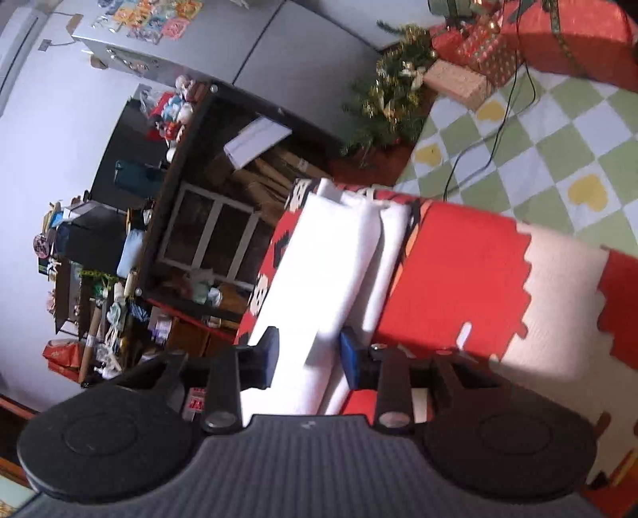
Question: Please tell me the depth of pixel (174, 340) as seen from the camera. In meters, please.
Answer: About 1.415 m.

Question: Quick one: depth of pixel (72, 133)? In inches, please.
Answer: About 46.8 in.

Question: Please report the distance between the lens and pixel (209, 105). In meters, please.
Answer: About 1.015 m.

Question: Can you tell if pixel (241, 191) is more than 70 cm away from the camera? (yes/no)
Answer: Yes.

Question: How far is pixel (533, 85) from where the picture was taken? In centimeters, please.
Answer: About 51.2 cm.

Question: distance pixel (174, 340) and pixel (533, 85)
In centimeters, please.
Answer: About 182.8 cm.

